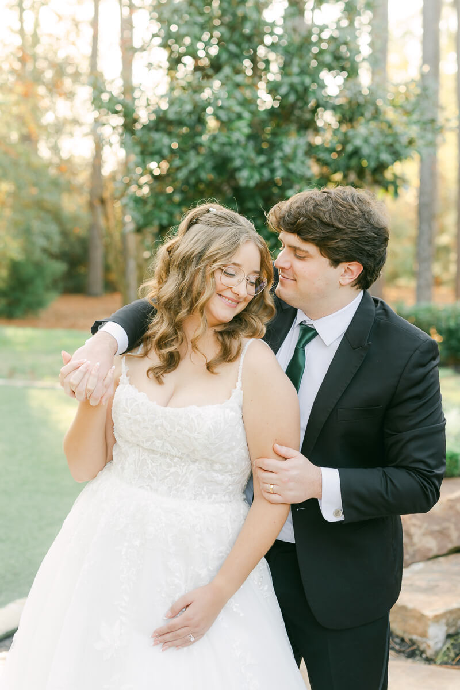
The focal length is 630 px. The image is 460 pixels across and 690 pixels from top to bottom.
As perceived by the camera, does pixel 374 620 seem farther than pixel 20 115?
No

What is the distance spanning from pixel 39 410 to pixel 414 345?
22.9 feet

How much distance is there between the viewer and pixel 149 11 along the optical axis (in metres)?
6.66

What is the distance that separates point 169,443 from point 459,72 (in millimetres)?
18753

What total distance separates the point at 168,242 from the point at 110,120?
4995 millimetres

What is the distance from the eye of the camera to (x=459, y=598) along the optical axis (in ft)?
11.3

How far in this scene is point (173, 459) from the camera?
83.0 inches

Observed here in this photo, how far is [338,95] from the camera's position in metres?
6.62

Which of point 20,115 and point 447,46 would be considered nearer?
point 20,115

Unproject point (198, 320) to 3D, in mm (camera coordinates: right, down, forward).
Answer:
(-115, -88, 2256)

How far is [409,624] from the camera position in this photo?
3.36 meters

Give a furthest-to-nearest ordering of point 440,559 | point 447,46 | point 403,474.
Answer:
1. point 447,46
2. point 440,559
3. point 403,474

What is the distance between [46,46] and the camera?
2175cm

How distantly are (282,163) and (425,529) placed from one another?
3865 millimetres

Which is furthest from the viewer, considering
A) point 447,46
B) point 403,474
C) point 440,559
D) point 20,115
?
point 447,46

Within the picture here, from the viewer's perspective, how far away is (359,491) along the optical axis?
202 centimetres

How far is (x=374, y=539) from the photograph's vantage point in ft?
7.31

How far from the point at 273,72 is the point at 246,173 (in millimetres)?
1276

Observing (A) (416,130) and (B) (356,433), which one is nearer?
(B) (356,433)

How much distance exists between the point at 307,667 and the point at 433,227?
1361 cm

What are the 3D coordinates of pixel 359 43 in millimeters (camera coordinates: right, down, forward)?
(1346, -3138, 6543)

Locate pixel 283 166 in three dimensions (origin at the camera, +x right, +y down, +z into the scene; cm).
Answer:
(54, -180, 632)

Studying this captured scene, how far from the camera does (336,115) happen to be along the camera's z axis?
675 centimetres
